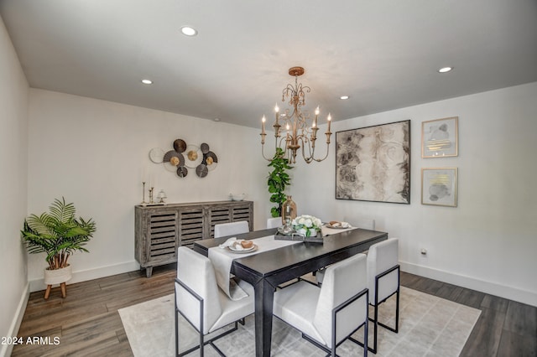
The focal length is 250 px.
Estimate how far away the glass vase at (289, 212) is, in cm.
279.3
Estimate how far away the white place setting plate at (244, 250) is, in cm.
215.0
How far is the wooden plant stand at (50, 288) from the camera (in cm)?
297.2
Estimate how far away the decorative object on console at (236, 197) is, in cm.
485.9
